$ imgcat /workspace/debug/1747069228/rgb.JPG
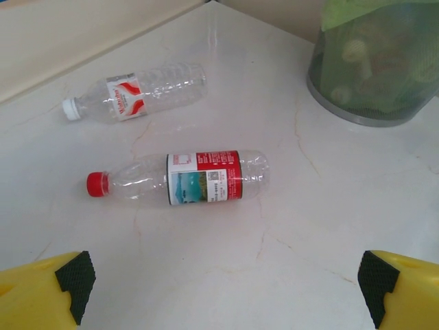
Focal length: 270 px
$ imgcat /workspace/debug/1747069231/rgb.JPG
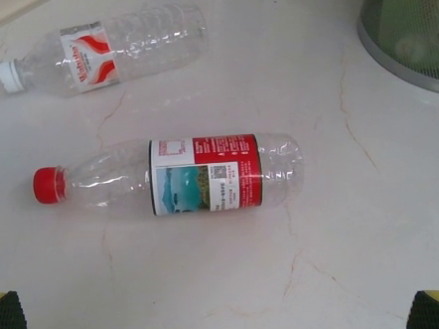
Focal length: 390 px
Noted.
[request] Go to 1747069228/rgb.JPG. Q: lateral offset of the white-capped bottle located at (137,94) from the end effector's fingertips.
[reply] Looks like 130 mm to the left.
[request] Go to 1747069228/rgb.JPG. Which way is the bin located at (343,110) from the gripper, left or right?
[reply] Right.
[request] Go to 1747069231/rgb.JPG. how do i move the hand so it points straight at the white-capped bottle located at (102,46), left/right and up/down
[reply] Correction is 112 mm to the left and 10 mm up.
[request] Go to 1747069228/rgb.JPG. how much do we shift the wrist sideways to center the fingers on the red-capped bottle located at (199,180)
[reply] About 28 mm to the left.
